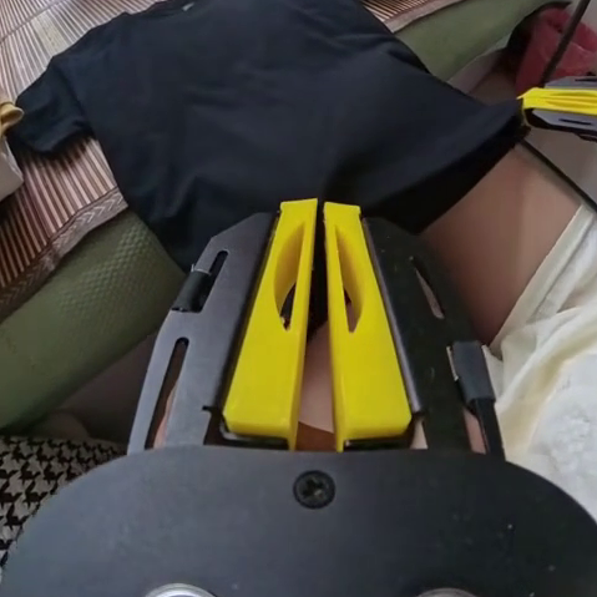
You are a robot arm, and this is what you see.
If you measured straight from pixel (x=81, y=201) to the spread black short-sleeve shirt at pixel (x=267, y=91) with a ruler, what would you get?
Roughly 26.3cm.

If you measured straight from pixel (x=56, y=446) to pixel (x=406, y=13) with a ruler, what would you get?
Roughly 89.7cm.

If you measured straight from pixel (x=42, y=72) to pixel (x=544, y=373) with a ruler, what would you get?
Roughly 77.2cm.

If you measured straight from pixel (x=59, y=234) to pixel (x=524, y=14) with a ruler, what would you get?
Roughly 115.8cm.

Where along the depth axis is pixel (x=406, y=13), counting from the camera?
Roughly 45.5cm.

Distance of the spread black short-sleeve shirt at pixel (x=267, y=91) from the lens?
Roughly 38.2cm.

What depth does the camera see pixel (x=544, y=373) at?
Roughly 21.3cm.

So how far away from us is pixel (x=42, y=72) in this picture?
Roughly 41.9cm.

